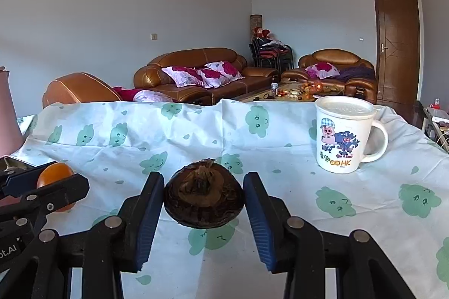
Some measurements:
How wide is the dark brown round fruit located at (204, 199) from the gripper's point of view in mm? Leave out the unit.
40

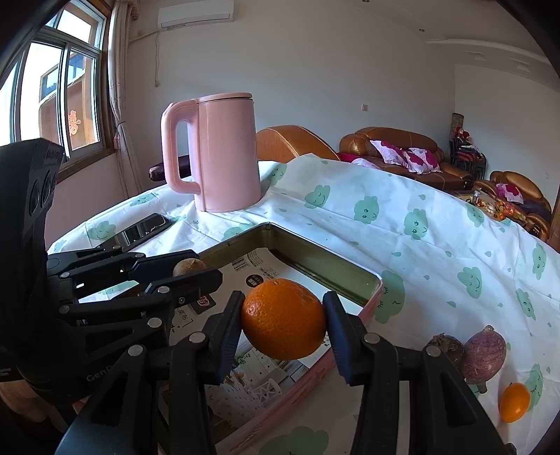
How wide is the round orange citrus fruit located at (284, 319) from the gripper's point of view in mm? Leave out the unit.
42

